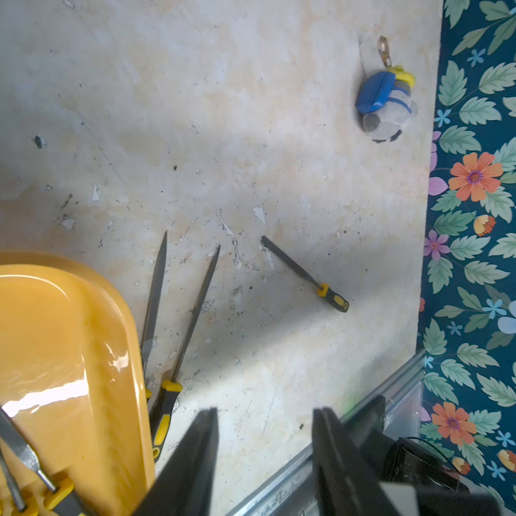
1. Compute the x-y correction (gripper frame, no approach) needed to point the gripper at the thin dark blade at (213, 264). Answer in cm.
5.4 cm left; 3.4 cm down
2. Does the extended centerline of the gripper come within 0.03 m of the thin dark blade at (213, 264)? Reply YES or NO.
NO
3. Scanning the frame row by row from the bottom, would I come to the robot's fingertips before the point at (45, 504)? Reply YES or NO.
NO
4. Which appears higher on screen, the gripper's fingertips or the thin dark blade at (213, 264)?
the thin dark blade at (213, 264)
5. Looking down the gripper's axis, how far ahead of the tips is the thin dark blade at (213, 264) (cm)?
17.0 cm
